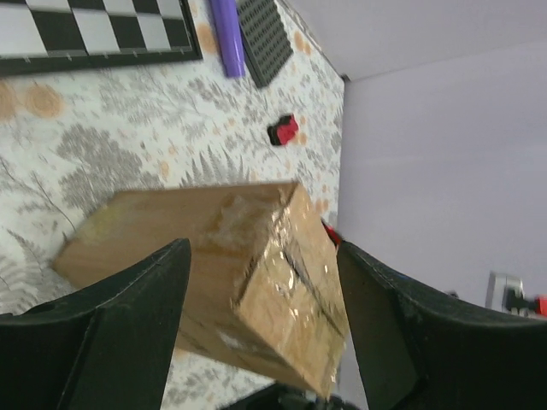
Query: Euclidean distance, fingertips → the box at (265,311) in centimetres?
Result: about 7.1 cm
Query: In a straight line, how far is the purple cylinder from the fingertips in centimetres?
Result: about 42.6 cm
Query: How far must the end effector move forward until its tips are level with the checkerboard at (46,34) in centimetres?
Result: about 20.9 cm
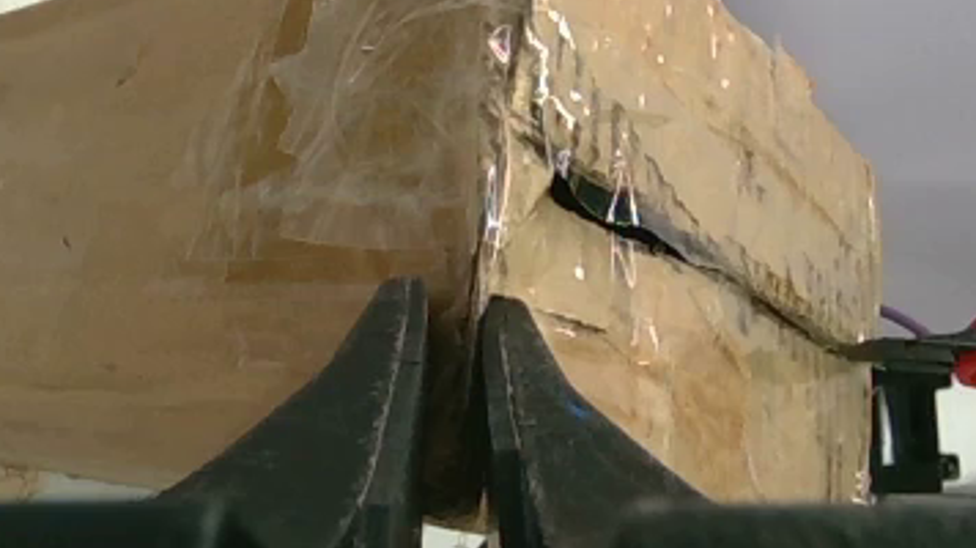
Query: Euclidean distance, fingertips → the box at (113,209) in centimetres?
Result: about 7.6 cm
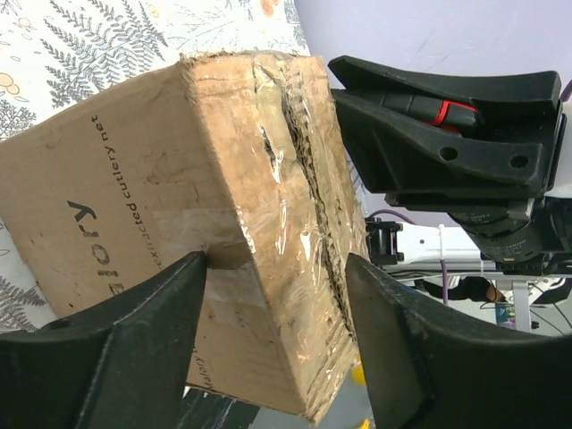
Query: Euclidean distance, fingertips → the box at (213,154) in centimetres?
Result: about 5.5 cm
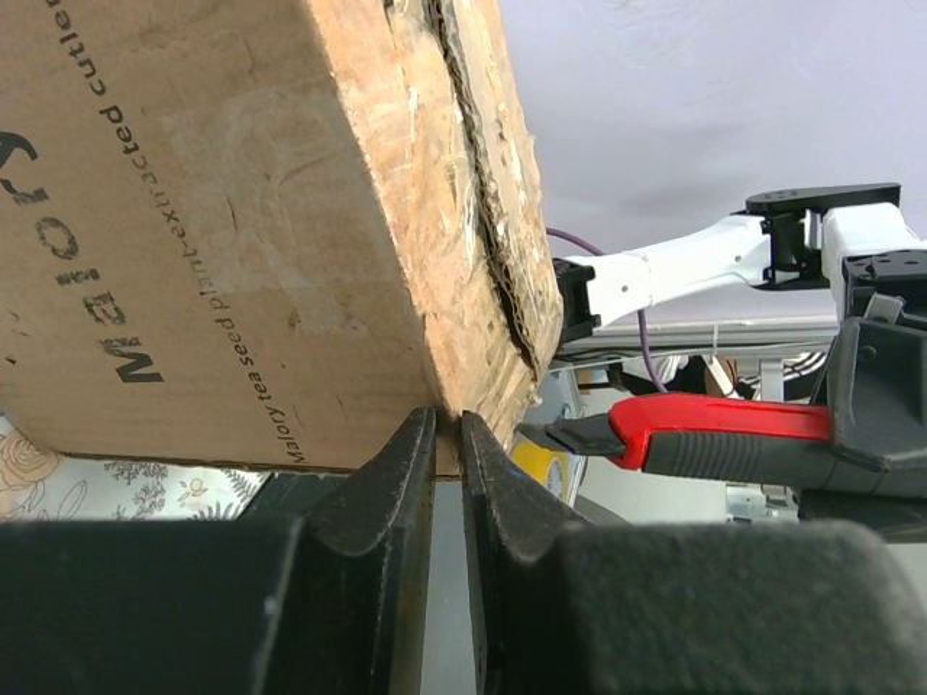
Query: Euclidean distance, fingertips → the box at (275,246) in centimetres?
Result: about 6.1 cm
